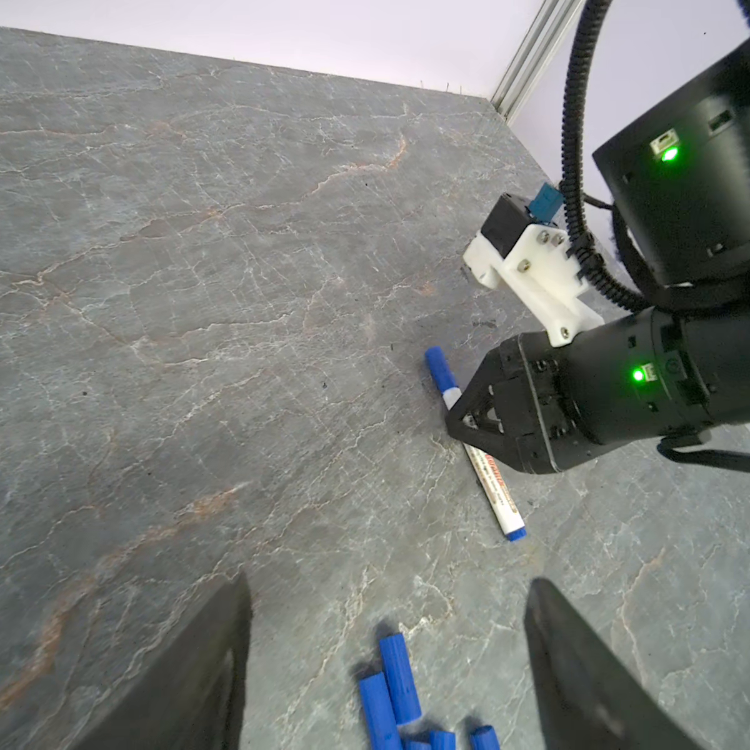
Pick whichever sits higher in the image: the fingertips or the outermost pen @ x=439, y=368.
the outermost pen @ x=439, y=368
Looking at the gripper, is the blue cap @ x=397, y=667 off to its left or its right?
right
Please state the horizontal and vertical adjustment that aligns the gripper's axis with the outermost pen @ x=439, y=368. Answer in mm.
right by 50 / down by 54
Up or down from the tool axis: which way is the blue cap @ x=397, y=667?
down
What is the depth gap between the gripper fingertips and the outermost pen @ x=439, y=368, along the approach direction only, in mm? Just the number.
223
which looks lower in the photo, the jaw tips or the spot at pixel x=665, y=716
the spot at pixel x=665, y=716
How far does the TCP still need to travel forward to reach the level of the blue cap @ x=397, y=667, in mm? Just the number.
63
